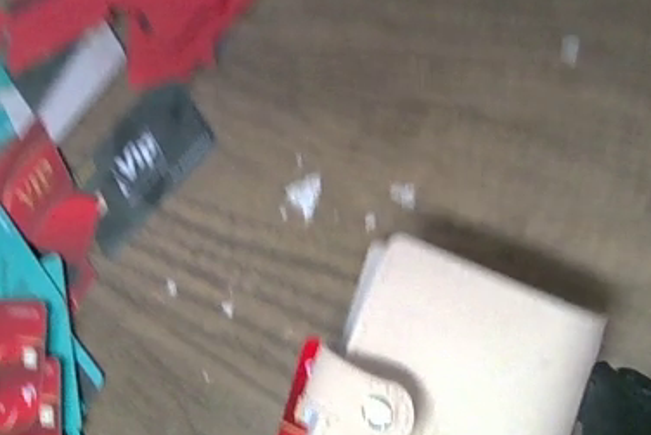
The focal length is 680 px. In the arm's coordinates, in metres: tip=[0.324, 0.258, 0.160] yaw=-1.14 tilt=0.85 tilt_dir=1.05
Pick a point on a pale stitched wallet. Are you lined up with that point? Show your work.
Pale stitched wallet: pixel (442, 413)
Spot straight below the gripper: (512, 362)
Error right in the picture ≈ -0.023 m
Error up in the picture ≈ -0.016 m
Picture right, in the arm's axes = (cos(yaw), sin(yaw)) = (cos(-1.14), sin(-1.14)) = (0.418, -0.909)
Picture up, in the arm's axes = (-sin(yaw), cos(yaw)) = (0.909, 0.418)
Move = error right × picture right + error up × picture up = -0.023 × (0.418, -0.909) + (-0.016) × (0.909, 0.418) = (-0.024, 0.014) m
New position = tip + move = (0.324, 0.258) + (-0.024, 0.014) = (0.300, 0.272) m
Length of the move = √((-0.024)² + 0.014²) = 0.028 m
Lined up (within 0.02 m)? 0.028 ≥ 0.02, so no
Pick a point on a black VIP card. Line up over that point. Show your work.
Black VIP card: pixel (158, 144)
Spot straight below the gripper: (512, 362)
Error right in the picture ≈ -0.161 m
Error up in the picture ≈ 0.094 m
Picture right, in the arm's axes = (cos(yaw), sin(yaw)) = (cos(-1.14), sin(-1.14)) = (0.418, -0.909)
Picture up, in the arm's axes = (-sin(yaw), cos(yaw)) = (0.909, 0.418)
Move = error right × picture right + error up × picture up = -0.161 × (0.418, -0.909) + 0.094 × (0.909, 0.418) = (0.018, 0.186) m
New position = tip + move = (0.324, 0.258) + (0.018, 0.186) = (0.342, 0.444) m
Length of the move = √(0.018² + 0.186²) = 0.187 m
Lined up already (within 0.02 m)? 0.187 ≥ 0.02, so no
